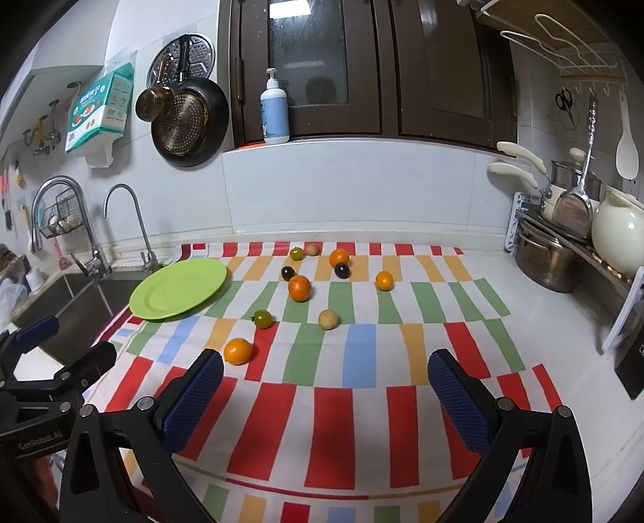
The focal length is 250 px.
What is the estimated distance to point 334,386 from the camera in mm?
261

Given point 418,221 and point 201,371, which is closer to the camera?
point 201,371

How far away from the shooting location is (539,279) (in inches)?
15.85

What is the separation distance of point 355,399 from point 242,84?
27.17 inches

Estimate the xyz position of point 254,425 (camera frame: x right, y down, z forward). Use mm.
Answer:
(-75, 154, 218)

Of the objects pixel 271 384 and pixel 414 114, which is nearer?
pixel 271 384

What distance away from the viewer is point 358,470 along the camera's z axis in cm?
17.3

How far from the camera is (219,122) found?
43.4cm

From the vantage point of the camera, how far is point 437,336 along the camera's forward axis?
12.49 inches

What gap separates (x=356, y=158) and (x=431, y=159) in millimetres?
172

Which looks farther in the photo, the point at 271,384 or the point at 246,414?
the point at 271,384

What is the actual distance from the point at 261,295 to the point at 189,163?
1.243 feet

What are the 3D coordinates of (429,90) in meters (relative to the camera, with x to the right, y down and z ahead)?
(0.253, -0.455, 0.439)

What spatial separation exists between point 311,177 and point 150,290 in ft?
1.428

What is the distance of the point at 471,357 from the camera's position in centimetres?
27.7

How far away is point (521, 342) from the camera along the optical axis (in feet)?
0.912

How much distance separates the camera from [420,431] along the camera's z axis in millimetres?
201
